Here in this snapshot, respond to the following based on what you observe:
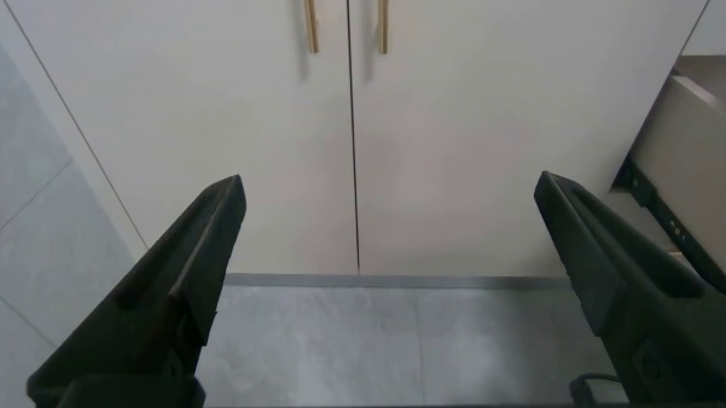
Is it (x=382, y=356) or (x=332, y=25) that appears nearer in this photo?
(x=332, y=25)

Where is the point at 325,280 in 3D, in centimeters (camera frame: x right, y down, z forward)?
(-8.0, 16.6, 86.0)

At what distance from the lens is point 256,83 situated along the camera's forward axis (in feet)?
1.69

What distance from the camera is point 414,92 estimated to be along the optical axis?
517 mm

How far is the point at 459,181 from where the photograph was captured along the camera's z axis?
0.61 metres

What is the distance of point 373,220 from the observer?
0.67 m

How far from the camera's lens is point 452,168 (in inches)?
23.42

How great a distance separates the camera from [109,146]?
1.907 feet

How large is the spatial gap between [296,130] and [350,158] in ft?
0.29

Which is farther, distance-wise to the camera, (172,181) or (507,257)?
(507,257)

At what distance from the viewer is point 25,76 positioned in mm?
511

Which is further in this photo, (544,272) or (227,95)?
(544,272)

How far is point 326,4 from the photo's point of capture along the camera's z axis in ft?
1.47

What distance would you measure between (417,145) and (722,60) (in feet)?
1.30

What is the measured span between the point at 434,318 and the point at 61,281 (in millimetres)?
651

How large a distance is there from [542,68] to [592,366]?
587mm

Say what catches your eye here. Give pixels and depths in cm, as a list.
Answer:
- cabinet doors [353,128]: 55.7 cm

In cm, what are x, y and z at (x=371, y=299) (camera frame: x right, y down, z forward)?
(1.9, 20.5, 84.7)
